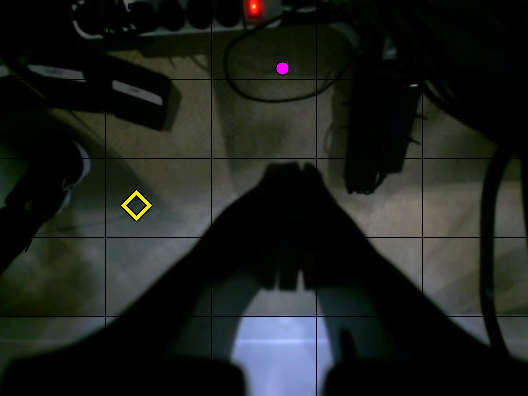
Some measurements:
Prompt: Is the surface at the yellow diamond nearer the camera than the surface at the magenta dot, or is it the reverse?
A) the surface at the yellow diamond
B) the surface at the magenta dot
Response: B

